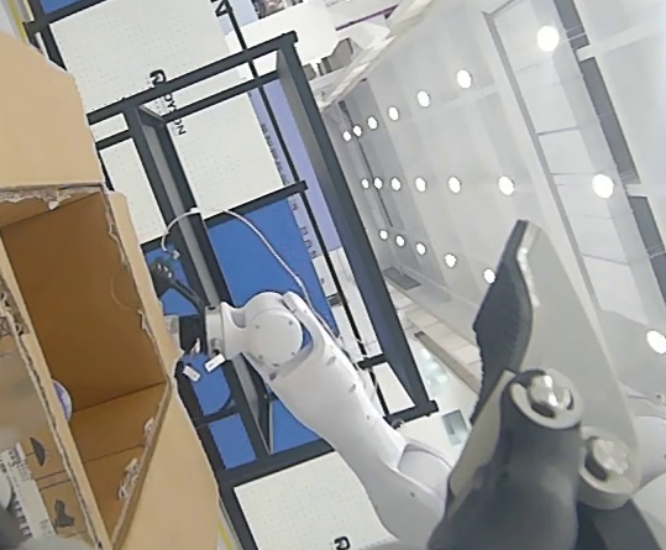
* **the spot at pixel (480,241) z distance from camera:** 691.6 cm
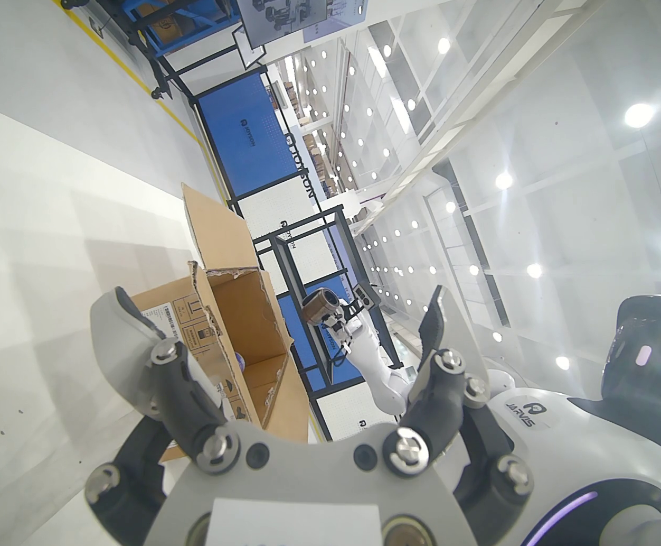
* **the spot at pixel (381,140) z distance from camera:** 559.8 cm
